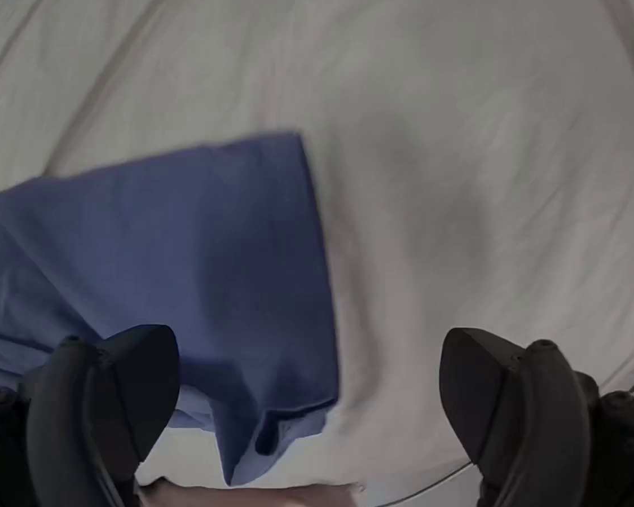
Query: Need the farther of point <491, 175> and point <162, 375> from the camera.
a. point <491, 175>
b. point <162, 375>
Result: a.
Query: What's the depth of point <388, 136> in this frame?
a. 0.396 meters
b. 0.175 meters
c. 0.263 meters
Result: b.
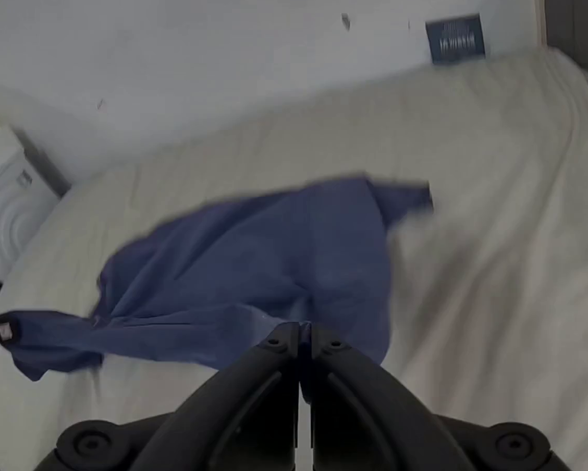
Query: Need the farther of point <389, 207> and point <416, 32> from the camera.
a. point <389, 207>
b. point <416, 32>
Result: b.
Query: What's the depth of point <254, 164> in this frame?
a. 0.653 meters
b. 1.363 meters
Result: a.
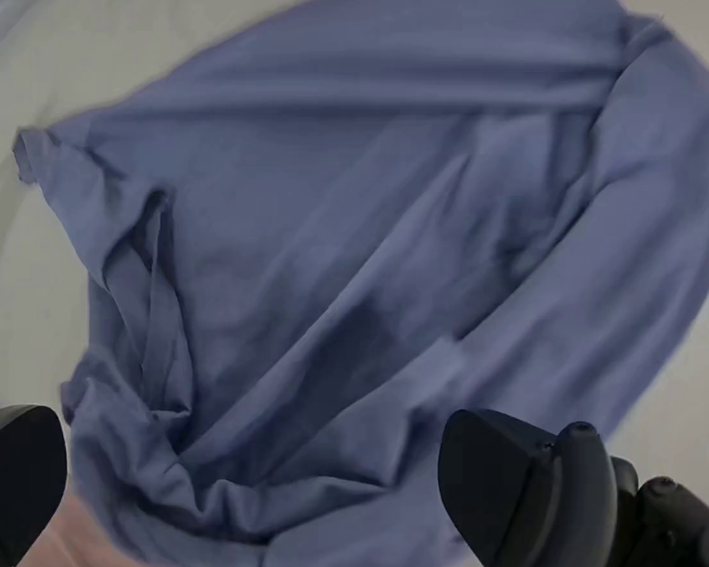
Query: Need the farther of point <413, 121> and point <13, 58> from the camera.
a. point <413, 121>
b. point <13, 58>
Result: b.
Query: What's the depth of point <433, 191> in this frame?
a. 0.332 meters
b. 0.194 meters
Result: b.
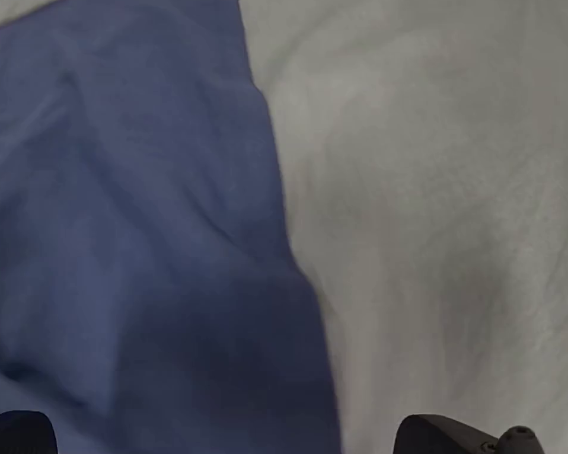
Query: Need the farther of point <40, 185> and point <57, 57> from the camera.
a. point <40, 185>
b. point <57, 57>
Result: b.
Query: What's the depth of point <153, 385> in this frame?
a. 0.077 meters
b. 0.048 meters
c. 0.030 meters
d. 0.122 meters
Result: d.
